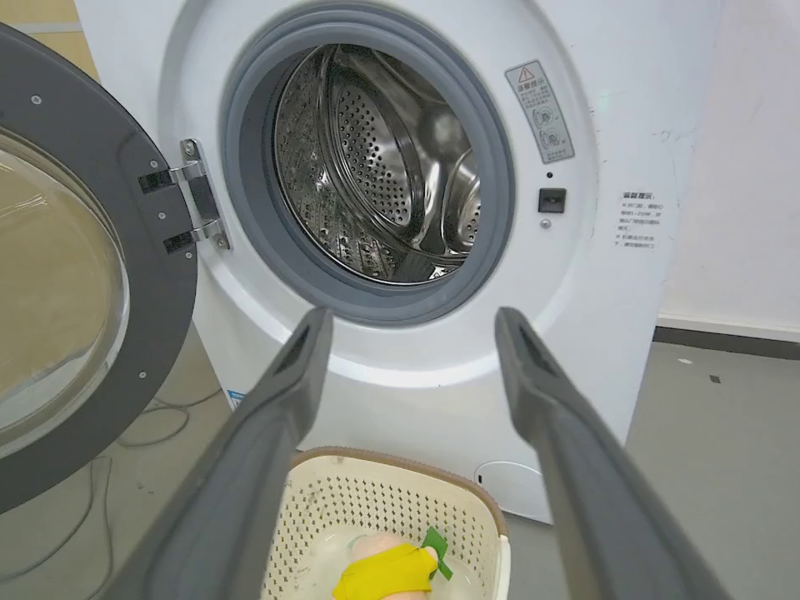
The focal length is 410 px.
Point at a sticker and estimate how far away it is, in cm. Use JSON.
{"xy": [528, 80], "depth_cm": 31.8}
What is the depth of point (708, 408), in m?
0.731
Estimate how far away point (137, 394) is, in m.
0.474
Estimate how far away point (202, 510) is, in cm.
6.0
